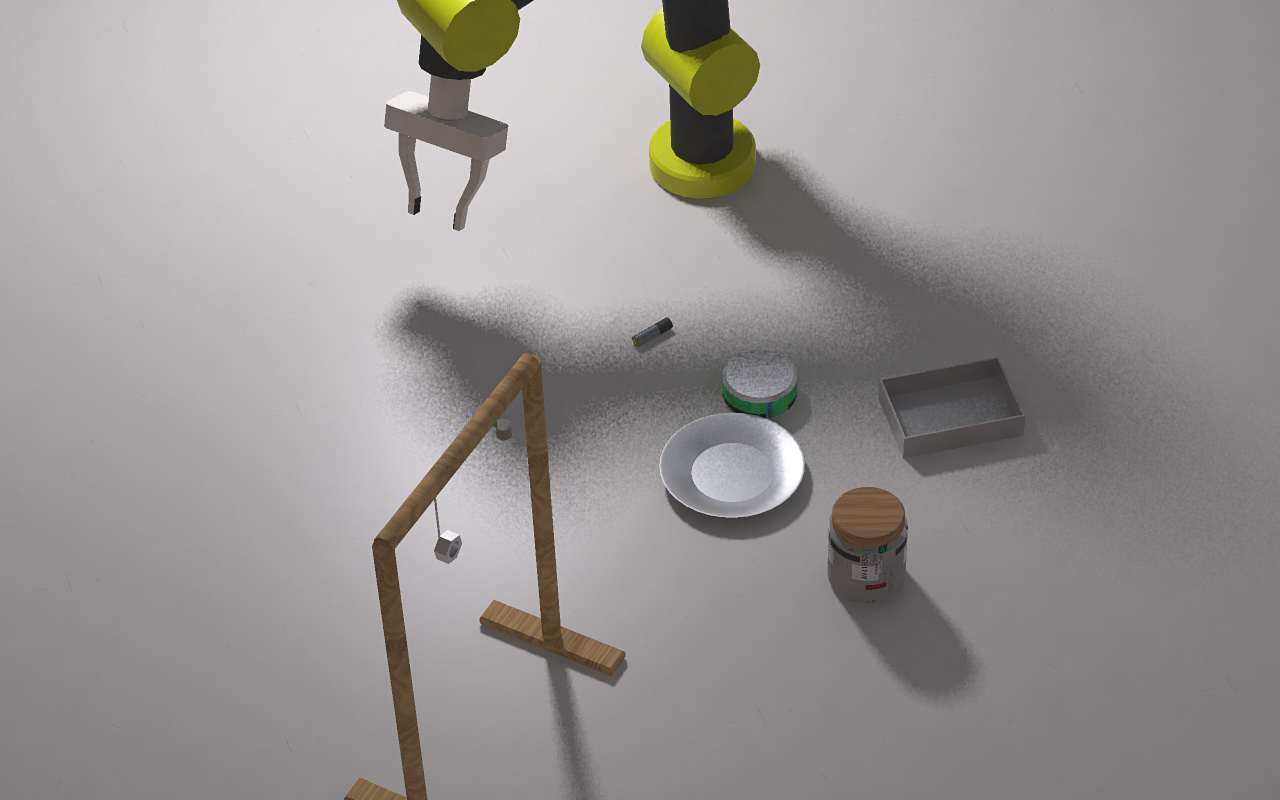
From where the camera stands, is the spot at pixel (713, 464) or the nut at (448, 547) closer? -> It looks like the nut at (448, 547) is nearer.
Tell me how far into the scene the cap at (503, 429) sits, measured from the camera. I need it in feet. Roughly is fine. -> It's about 9 feet away.
Along the viewing direction, how far away is the can at (759, 383), in feet? Roughly is fine. -> Around 11 feet.
which one closer to camera, the spot at pixel (966, 145) or the spot at pixel (875, 710)? -> That's the spot at pixel (875, 710).
Estimate how far from the lens the battery at (652, 332) is. I need it in feet. Roughly is fine. -> Roughly 12 feet from the viewpoint.
